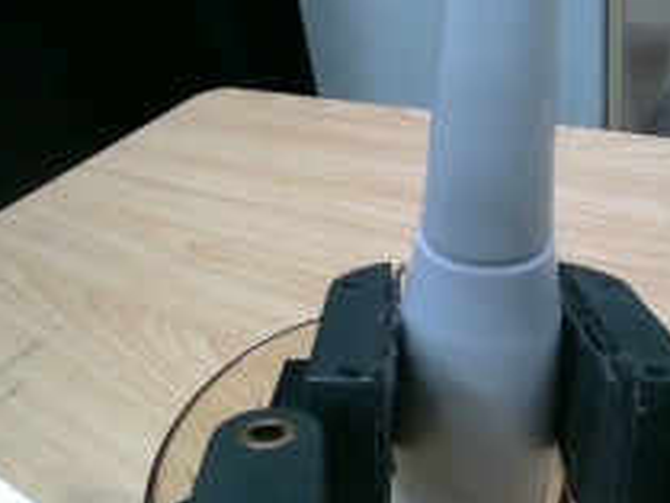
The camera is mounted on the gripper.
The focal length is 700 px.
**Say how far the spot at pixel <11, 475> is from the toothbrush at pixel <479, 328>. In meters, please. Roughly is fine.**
0.25

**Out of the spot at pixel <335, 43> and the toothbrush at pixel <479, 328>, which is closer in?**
toothbrush at pixel <479, 328>

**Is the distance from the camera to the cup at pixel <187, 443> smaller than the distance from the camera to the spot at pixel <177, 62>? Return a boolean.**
True

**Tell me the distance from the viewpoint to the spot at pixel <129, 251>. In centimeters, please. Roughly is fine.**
40

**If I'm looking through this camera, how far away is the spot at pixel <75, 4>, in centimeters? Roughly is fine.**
136

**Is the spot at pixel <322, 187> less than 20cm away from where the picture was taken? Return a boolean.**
False

